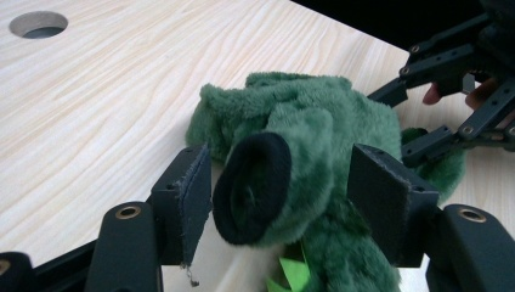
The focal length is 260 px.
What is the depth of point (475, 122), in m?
0.17
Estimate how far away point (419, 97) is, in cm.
29.8
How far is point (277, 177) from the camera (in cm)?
10.5
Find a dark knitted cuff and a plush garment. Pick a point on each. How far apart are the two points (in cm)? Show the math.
Dark knitted cuff: pixel (250, 189), depth ≈ 12.1 cm
Plush garment: pixel (281, 127), depth ≈ 13.2 cm
Gap in the image plane ≈ 3.3 cm
Depth gap = 13.2 - 12.1 = 1.1 cm
Distance = √(gap in the image plane² + depth gap²) = √(3.3² + 1.1²) = 3.5 cm
